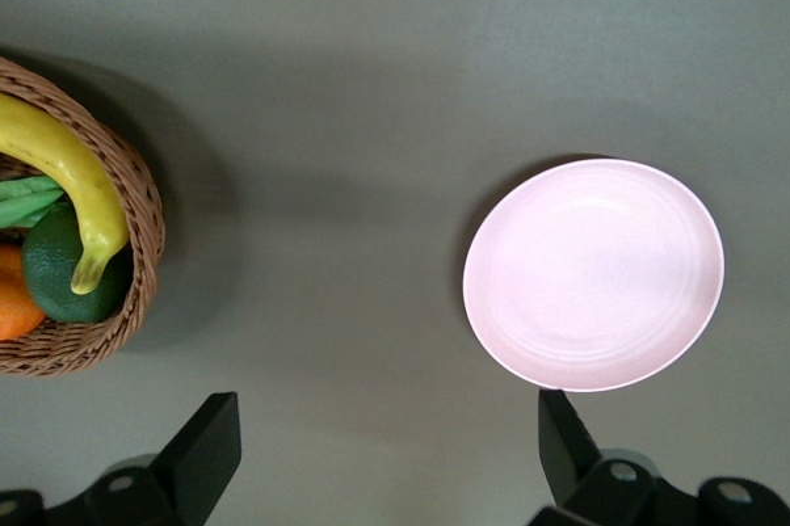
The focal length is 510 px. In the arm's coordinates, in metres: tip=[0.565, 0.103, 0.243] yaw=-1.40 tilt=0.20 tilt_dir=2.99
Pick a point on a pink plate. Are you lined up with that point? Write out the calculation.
Pink plate: at (593, 272)
Spot straight below the gripper: (426, 195)
Offset right in the image ≈ 0.134 m
Offset up in the image ≈ -0.062 m
Image right, in the arm's axes = (cos(yaw), sin(yaw)) = (cos(-1.40), sin(-1.40)) = (0.170, -0.985)
Image up, in the arm's axes = (-sin(yaw), cos(yaw)) = (0.985, 0.170)
Move = offset right × image right + offset up × image up = 0.134 × (0.170, -0.985) + (-0.062) × (0.985, 0.170) = (-0.038, -0.143) m
Target = tip + move = (0.565, 0.103) + (-0.038, -0.143) = (0.527, -0.040) m
Distance to move = √((-0.038)² + (-0.143)²) = 0.148 m
Lined up (within 0.02 m)? 0.148 ≥ 0.02, so no
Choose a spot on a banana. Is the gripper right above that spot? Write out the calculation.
Banana: at (36, 139)
Spot straight below the gripper: (426, 195)
Offset right in the image ≈ -0.261 m
Offset up in the image ≈ 0.054 m
Image right, in the arm's axes = (cos(yaw), sin(yaw)) = (cos(-1.40), sin(-1.40)) = (0.170, -0.985)
Image up, in the arm's axes = (-sin(yaw), cos(yaw)) = (0.985, 0.170)
Move = offset right × image right + offset up × image up = -0.261 × (0.170, -0.985) + 0.054 × (0.985, 0.170) = (0.009, 0.266) m
Target = tip + move = (0.565, 0.103) + (0.009, 0.266) = (0.574, 0.369) m
Distance to move = √(0.009² + 0.266²) = 0.266 m
Lined up (within 0.02 m)? 0.266 ≥ 0.02, so no
